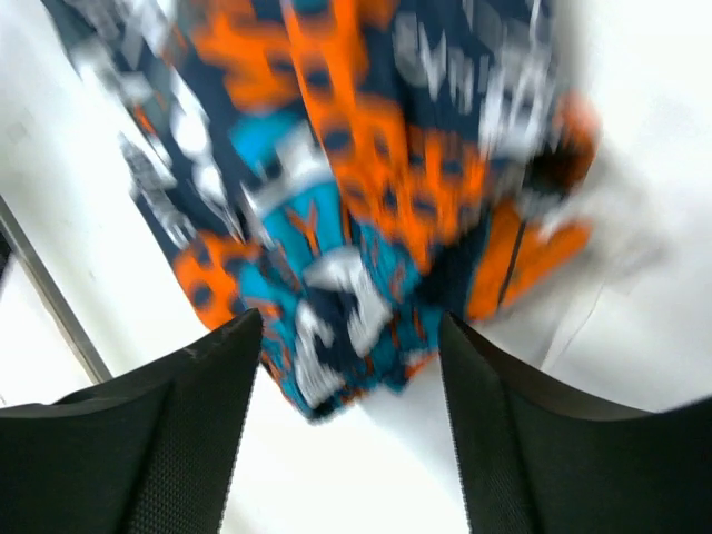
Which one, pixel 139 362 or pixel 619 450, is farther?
pixel 139 362

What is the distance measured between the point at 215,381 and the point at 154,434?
0.098ft

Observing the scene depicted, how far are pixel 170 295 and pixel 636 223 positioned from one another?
0.27 meters

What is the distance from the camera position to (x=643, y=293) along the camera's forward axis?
17.0cm

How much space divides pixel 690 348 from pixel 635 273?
0.111 ft

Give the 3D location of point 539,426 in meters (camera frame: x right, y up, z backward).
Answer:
(0.026, -0.024, -0.064)

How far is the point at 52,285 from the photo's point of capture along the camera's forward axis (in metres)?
0.36

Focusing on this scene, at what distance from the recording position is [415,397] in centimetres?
22.3

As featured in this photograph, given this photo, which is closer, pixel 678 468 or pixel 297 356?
pixel 678 468

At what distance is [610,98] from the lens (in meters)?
0.17

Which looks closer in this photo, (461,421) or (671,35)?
(461,421)

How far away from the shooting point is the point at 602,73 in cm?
16.7

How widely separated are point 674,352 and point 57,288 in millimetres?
423

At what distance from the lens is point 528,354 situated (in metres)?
0.19

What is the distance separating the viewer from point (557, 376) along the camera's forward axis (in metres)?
0.19

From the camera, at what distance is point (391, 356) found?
0.18m

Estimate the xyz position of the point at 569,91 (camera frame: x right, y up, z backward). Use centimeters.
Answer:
(8.2, 7.0, -17.3)

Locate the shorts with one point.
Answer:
[356, 189]
